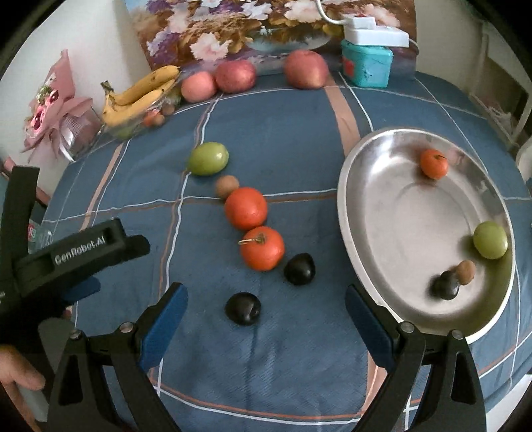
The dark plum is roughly three centimetres across.
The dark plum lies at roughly fifteen centimetres from the camera.
